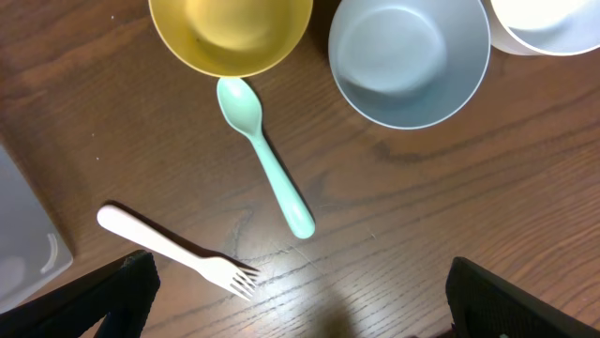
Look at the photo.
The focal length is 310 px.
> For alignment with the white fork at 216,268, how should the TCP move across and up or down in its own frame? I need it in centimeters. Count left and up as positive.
[7.7, -13.3]
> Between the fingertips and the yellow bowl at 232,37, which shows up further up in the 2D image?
the yellow bowl at 232,37
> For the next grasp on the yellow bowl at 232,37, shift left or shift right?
left
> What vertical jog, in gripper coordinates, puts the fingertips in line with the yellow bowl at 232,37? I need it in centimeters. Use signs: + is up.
6.5
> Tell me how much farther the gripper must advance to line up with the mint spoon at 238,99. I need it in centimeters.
19.1
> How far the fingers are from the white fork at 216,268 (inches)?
8.4
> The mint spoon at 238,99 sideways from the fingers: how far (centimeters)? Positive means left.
5.2
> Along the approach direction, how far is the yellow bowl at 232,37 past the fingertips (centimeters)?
21.4
